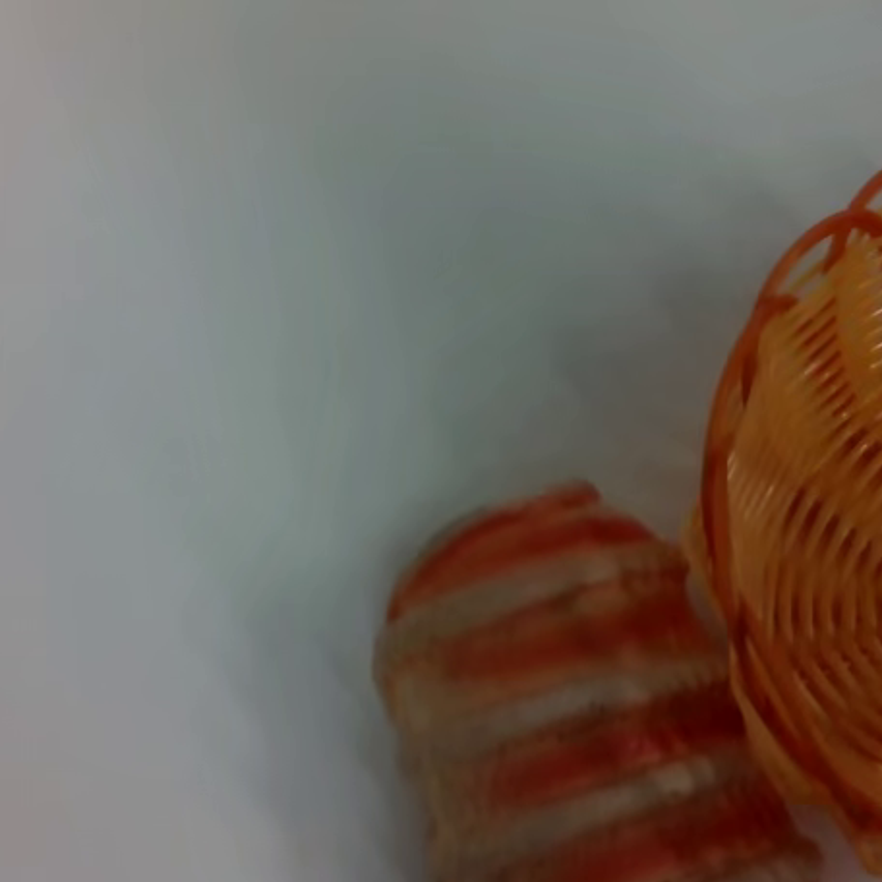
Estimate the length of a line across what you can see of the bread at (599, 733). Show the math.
Physical size ~ 5.4 cm
Edges: (412, 784), (731, 698)
Size in pixels = sqrt((731 - 412)**2 + (784 - 698)**2) = 330 px
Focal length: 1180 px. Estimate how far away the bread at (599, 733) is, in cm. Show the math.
Distance from the camera = focal length * physical size / size in pixels = 1180 * 5.4 / 330 = 19.3 cm
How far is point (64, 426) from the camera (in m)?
0.225
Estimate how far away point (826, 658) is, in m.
0.207
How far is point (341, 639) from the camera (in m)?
0.218
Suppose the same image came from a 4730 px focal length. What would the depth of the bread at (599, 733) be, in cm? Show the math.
Distance from the camera = focal length * physical size / size in pixels = 4730 * 5.4 / 330 = 77.4 cm
